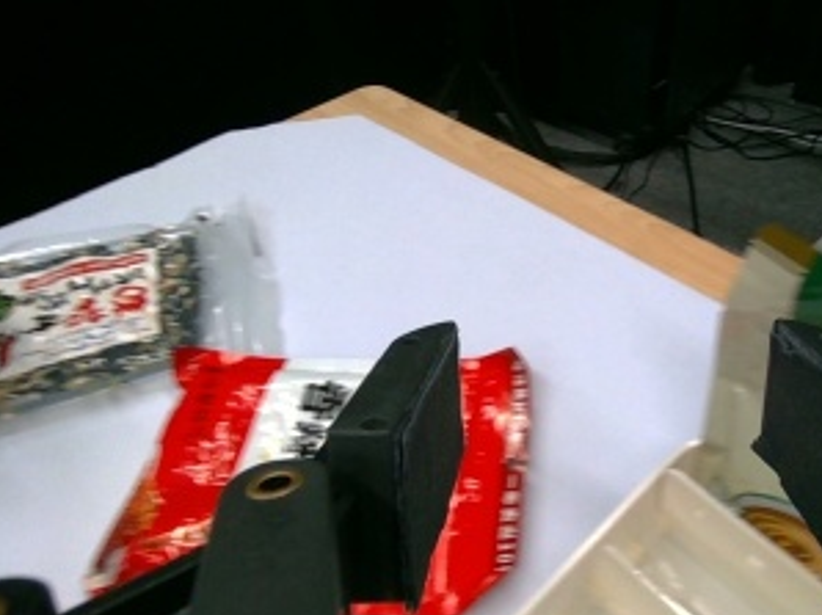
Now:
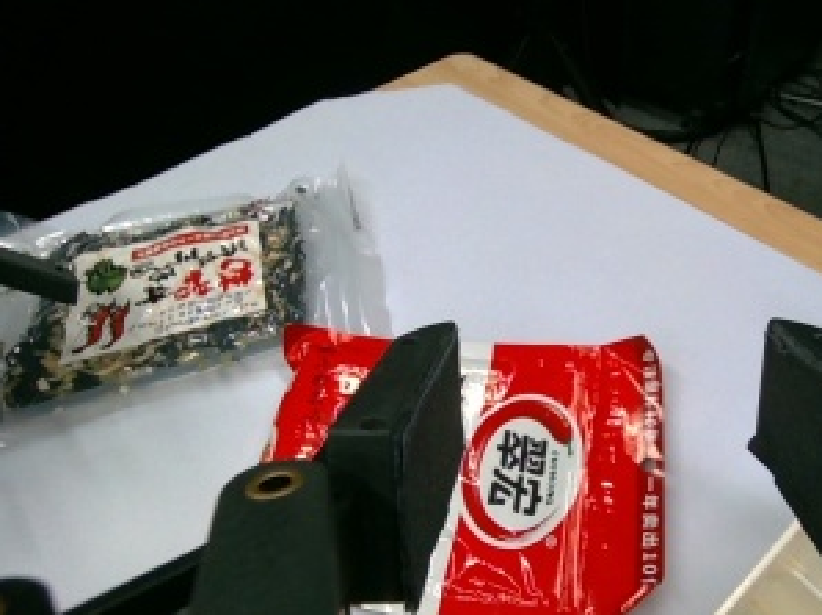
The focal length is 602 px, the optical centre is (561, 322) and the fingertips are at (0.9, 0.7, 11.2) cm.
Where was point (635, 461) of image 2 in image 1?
[501, 462]
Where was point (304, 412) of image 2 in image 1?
[189, 429]
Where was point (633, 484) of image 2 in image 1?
[496, 482]
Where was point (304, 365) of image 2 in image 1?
[193, 385]
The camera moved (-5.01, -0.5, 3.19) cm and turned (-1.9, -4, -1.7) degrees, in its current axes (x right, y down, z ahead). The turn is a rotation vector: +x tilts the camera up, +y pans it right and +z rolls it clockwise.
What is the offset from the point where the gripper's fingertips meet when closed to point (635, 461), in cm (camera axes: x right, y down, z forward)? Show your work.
In image 1: (501, 462)
Lens distortion: small
Corrected for the turn = (501, 462) rotated by (1.9, 4, 1.7) degrees = (540, 439)
Shift in x = 540 - 635 = -95 px
Pixels from centre = 540 - 561 = -21 px
Depth = (focal length × move right - pixels from centre × move ahead) / shift = (602 × (-5.01) - (-21) × 3.19) / (-95) = (-3016.02 - (-66.99)) / (-95) = -2949.03 / (-95) = 31.0 cm
Right of the camera = (x - centre x) × depth / focal length = (635 - 561) × 31.0 / 602 = 3.8 cm
Down from the camera = (y - centre y) × depth / focal length = (461 - 322) × 31.0 / 602 = 7.2 cm
From the fingertips = (right, down, depth) - fingertips = (3.8, 7.2, 31.0) - (0.9, 0.7, 11.2) = (2.9, 6.5, 19.8) cm
Would the fingertips close on that exact spot? no
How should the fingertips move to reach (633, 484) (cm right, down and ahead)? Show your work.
In image 1: (496, 482)
Lens distortion: small
Corrected for the turn = (496, 482) rotated by (1.9, 4, 1.7) degrees = (534, 459)
Shift in x = 534 - 633 = -99 px
Pixels from centre = 534 - 561 = -27 px
Depth = (focal length × move right - pixels from centre × move ahead) / shift = (602 × (-5.01) - (-27) × 3.19) / (-99) = (-3016.02 - (-86.13)) / (-99) = -2929.89 / (-99) = 29.6 cm
Right of the camera = (x - centre x) × depth / focal length = (633 - 561) × 29.6 / 602 = 3.5 cm
Down from the camera = (y - centre y) × depth / focal length = (484 - 322) × 29.6 / 602 = 8.0 cm
From the fingertips = (right, down, depth) - fingertips = (3.5, 8.0, 29.6) - (0.9, 0.7, 11.2) = (2.6, 7.3, 18.4) cm
Would the fingertips close on that exact spot? no
